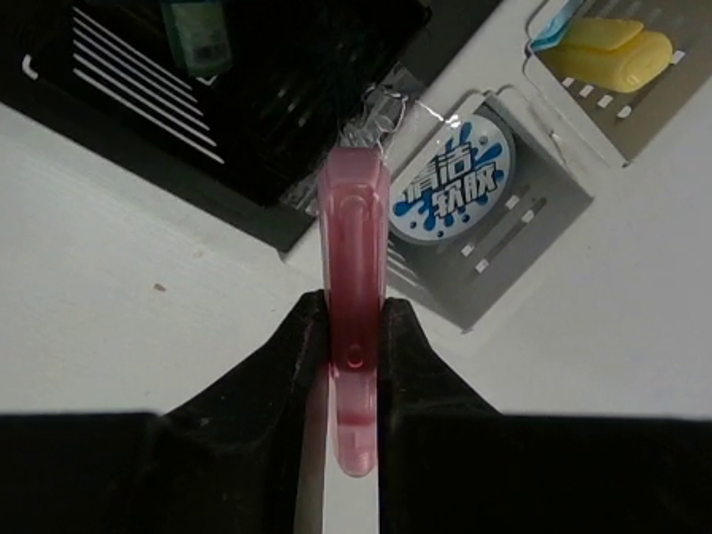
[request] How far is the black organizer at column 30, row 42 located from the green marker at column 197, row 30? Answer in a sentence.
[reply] Measured in 3D, the distance from the black organizer at column 30, row 42 to the green marker at column 197, row 30 is 10.4 cm.
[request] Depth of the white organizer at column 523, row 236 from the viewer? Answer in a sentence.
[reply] The white organizer at column 523, row 236 lies at roughly 25.6 cm from the camera.
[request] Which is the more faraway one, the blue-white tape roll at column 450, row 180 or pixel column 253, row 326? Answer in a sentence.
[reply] For the blue-white tape roll at column 450, row 180 versus pixel column 253, row 326, the deeper object is pixel column 253, row 326.
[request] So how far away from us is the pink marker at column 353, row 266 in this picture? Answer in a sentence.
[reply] The distance from the camera to the pink marker at column 353, row 266 is 12.5 cm.
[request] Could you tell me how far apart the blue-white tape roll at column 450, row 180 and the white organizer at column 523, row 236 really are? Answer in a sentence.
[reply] The 3D distance between the blue-white tape roll at column 450, row 180 and the white organizer at column 523, row 236 comes to 3.8 cm.
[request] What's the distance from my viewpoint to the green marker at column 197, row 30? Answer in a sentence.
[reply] From where the picture was taken, the green marker at column 197, row 30 is about 23.8 cm away.
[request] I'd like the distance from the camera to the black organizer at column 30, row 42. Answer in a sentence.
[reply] The distance between the lens and the black organizer at column 30, row 42 is 14.3 cm.
